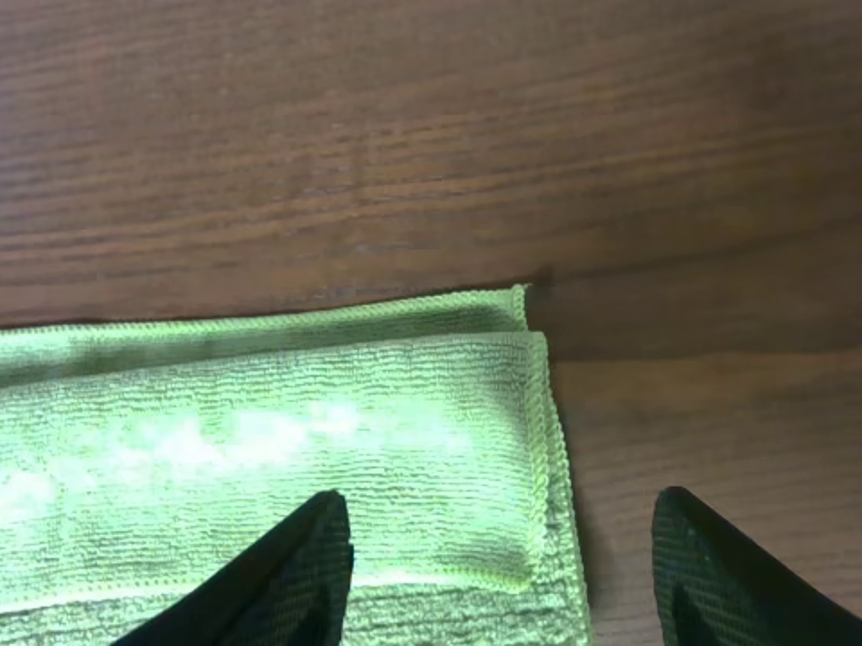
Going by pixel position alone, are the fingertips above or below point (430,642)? In the image, the fingertips are above point (430,642).
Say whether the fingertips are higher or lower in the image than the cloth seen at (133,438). The fingertips are lower in the image.
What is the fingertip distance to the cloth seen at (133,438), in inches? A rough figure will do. I'd put it at 5in.
